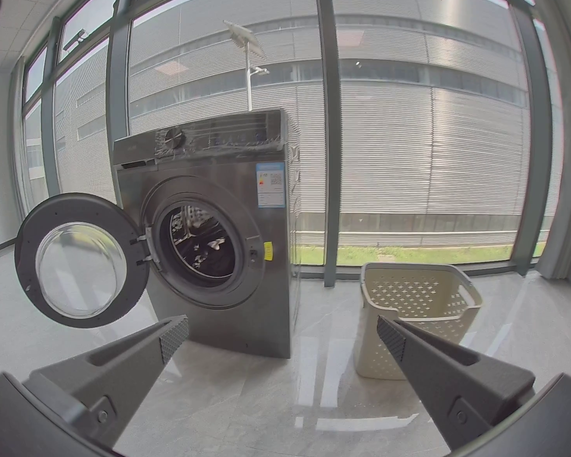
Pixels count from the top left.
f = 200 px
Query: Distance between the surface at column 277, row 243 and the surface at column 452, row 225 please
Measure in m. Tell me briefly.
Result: They're about 1.159 meters apart.
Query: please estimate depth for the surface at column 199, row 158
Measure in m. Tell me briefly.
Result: It's 0.479 meters away.
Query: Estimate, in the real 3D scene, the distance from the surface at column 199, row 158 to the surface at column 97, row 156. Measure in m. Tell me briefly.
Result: It's about 1.707 meters.
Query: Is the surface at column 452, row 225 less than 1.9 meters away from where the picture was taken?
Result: Yep.
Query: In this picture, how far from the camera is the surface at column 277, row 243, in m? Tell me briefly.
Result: I'd say 0.537 meters.
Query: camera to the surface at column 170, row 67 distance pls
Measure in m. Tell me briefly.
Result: That's 0.980 meters.
